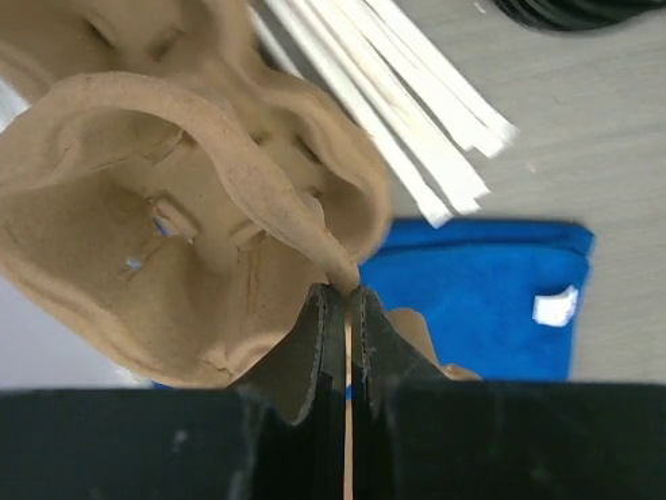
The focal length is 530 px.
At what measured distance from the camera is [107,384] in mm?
412

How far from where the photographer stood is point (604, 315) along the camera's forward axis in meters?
0.38

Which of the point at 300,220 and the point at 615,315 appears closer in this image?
the point at 300,220

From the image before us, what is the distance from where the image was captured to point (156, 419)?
34 millimetres

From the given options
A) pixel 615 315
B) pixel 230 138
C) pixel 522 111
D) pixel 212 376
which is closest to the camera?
pixel 230 138

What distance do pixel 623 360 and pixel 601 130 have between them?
0.646 ft

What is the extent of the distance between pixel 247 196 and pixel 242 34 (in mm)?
131

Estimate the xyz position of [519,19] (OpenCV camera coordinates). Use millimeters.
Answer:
(90, -111, 247)

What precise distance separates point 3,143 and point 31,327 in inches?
11.63

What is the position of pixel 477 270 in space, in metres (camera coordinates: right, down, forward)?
(0.095, 0.014, 0.344)

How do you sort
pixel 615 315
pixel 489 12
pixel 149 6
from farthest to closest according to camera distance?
pixel 615 315, pixel 489 12, pixel 149 6

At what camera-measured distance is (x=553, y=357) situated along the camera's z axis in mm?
380

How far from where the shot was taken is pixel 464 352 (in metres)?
0.38

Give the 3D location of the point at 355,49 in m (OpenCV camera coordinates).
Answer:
(0.012, -0.108, 0.281)

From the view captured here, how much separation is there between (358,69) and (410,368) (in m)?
0.23

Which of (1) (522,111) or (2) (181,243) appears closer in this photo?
(2) (181,243)

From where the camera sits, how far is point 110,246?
0.17 meters

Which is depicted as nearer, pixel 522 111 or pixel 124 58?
pixel 124 58

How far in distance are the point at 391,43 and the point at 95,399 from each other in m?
0.28

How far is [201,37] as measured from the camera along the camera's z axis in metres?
0.24

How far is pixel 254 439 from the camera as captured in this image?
0.112ft

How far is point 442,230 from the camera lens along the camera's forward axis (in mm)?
336
